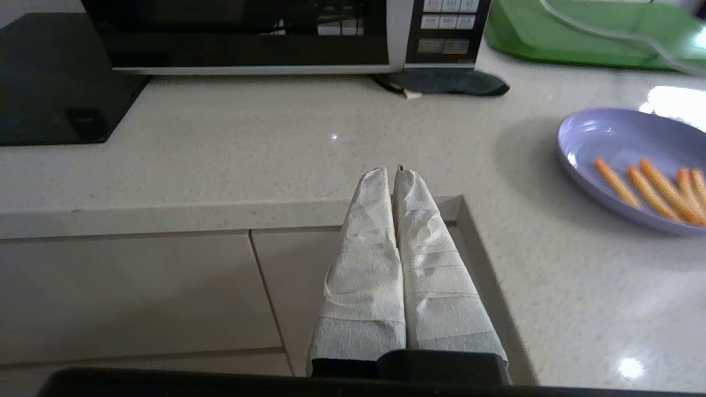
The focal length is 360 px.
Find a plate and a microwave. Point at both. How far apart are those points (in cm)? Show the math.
Plate: pixel (619, 135), depth ≈ 41.1 cm
Microwave: pixel (165, 36), depth ≈ 43.3 cm
Gap across the image ≈ 55.4 cm
Depth gap = 43.3 - 41.1 = 2.2 cm
Straight-line distance = sqrt(gap across the image^2 + depth gap^2) = sqrt(55.4^2 + 2.2^2) = 55.4 cm
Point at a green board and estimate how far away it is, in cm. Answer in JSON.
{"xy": [525, 33], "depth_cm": 56.6}
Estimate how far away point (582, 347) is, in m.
0.244
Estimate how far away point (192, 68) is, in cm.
46.1
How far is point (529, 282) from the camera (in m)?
0.280
